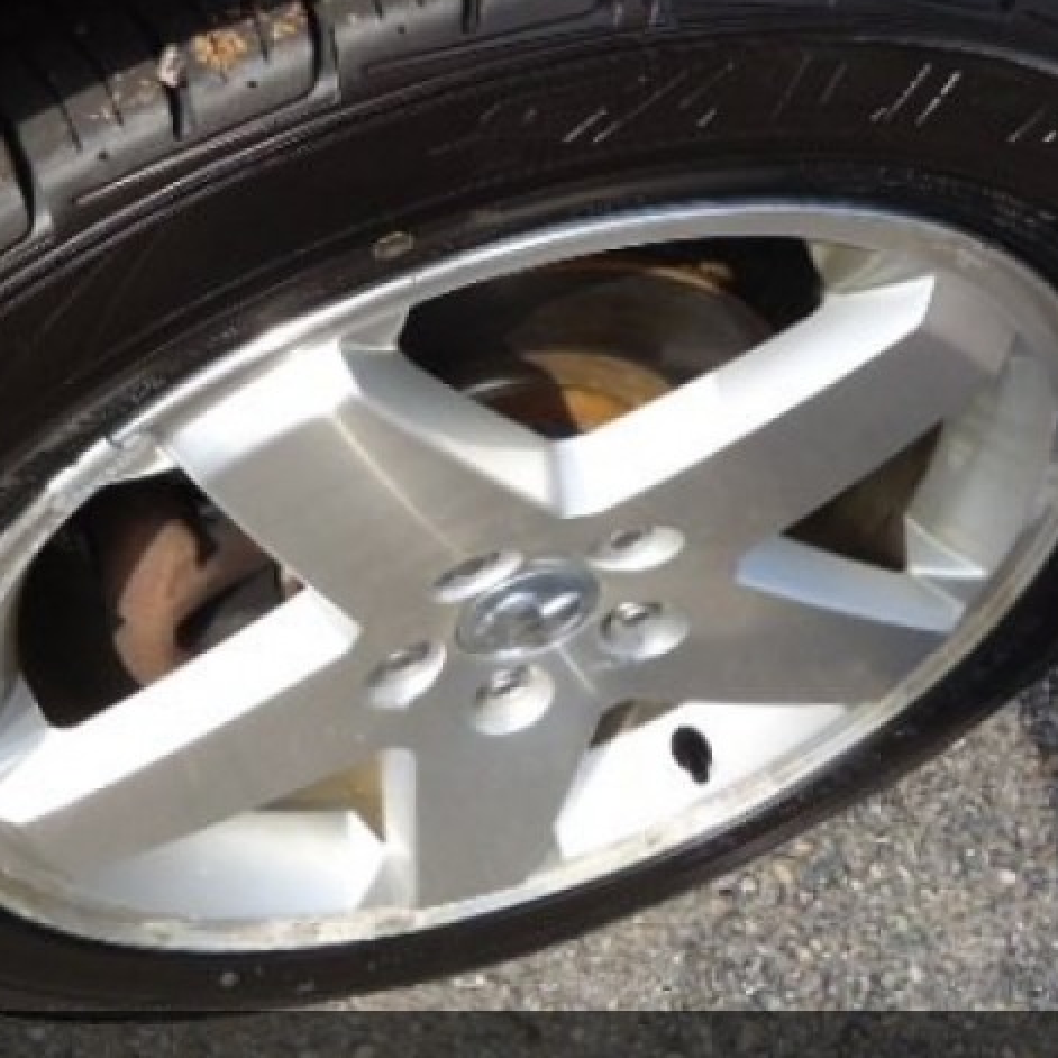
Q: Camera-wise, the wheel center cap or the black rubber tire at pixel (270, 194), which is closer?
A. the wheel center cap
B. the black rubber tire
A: B.
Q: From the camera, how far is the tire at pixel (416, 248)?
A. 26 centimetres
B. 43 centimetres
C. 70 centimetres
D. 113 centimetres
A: D.
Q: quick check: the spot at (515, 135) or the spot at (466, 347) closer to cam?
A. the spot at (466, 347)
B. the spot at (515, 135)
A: B.
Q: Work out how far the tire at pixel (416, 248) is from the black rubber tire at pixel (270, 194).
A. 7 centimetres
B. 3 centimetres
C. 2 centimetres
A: A.
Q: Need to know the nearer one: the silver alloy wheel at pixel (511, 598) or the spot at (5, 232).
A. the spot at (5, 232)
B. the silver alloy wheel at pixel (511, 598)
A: A.
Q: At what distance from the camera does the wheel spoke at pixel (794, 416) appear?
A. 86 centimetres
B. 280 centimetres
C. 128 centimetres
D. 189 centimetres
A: C.
